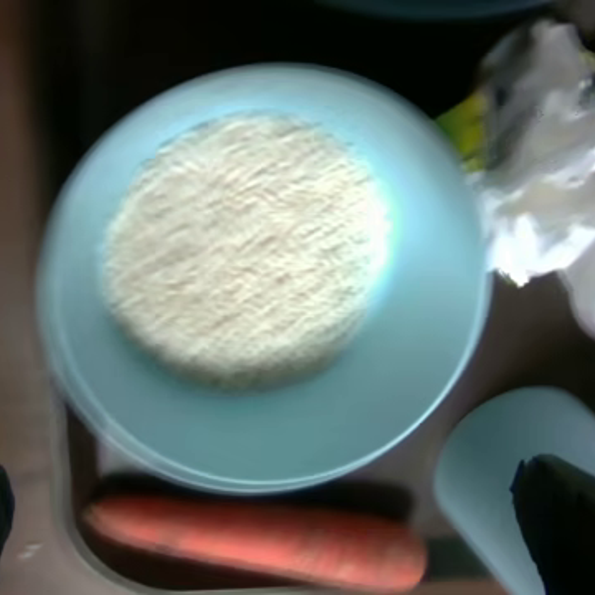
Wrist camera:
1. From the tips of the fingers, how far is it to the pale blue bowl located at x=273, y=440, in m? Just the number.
0.079
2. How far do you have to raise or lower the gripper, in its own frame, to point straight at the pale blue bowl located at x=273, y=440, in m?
down 0.045
